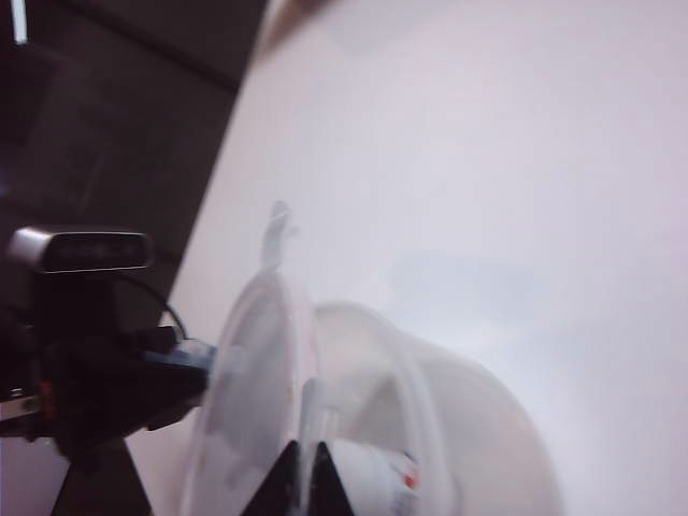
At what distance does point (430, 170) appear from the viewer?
1.032 ft

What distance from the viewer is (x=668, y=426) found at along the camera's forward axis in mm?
160

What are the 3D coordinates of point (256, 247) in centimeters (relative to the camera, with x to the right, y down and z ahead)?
(-10.4, -1.0, 54.3)

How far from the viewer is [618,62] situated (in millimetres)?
219

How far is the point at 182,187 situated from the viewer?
5.622ft

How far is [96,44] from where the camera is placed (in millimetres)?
1582

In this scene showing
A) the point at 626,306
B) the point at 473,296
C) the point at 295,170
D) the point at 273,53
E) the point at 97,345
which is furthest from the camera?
the point at 273,53

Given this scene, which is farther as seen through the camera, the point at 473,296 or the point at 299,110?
the point at 299,110

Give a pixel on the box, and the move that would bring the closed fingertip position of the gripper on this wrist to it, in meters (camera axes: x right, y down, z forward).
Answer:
(473, 431), offset (0.064, 0.041, 0.124)

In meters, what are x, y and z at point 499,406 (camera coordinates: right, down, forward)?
(0.066, 0.066, 0.216)

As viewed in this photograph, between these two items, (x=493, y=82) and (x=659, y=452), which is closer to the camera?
(x=659, y=452)

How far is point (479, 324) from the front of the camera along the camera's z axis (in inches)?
9.44

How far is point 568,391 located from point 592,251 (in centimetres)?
5.8

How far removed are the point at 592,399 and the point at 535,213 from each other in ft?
0.291

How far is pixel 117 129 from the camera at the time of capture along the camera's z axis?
5.290 feet

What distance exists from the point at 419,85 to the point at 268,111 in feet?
1.204

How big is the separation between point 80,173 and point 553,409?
5.504ft

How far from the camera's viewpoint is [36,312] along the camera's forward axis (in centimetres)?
28.1

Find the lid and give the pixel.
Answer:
[248, 399]
